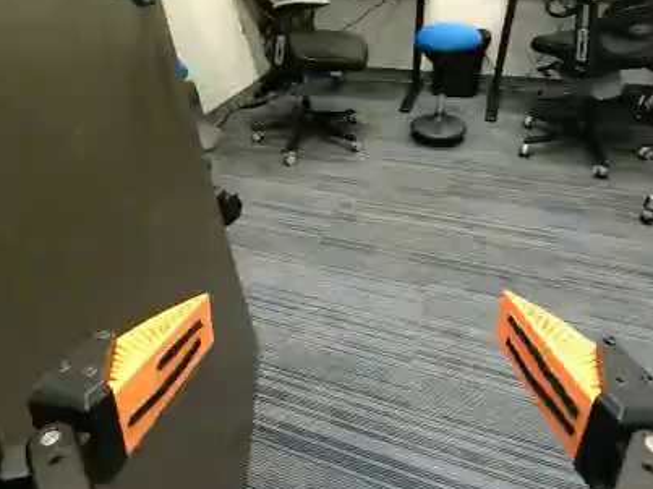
<question>What is the distance between the camera and the blue stool at (451, 41)? Roughly is fine. Answer in a sentence.</question>
<answer>In camera coordinates, the blue stool at (451, 41) has a depth of 6 feet.</answer>
<question>What's the camera's distance to the dark door at (7, 183)? Roughly is fine. Answer in a sentence.</question>
<answer>Looking through the camera, the dark door at (7, 183) is about 1 foot away.</answer>
<question>What depth does the camera see the spot at (530, 172) at? Roughly is fine. Answer in a sentence.</question>
<answer>The z-distance from the camera to the spot at (530, 172) is 6 feet.</answer>
<question>How much greater is the camera distance to the spot at (344, 224) than to the spot at (20, 462)? Roughly is fine. Answer in a sentence.</question>
<answer>Measured from the camera, the spot at (344, 224) sits behind the spot at (20, 462) by 5 feet.</answer>
